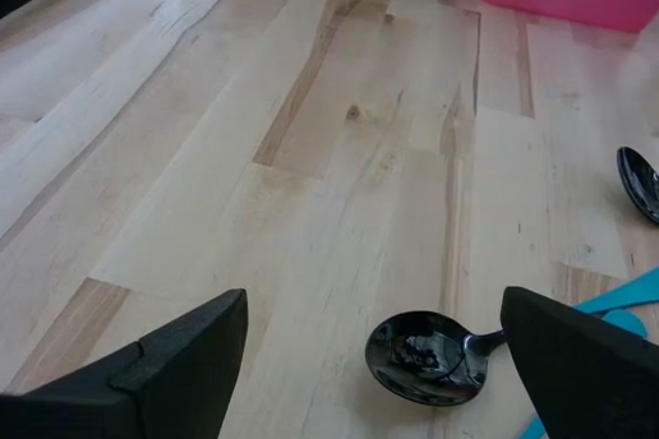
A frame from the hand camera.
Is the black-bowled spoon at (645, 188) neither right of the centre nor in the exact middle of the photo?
no
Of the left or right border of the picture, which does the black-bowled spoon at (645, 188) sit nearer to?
right
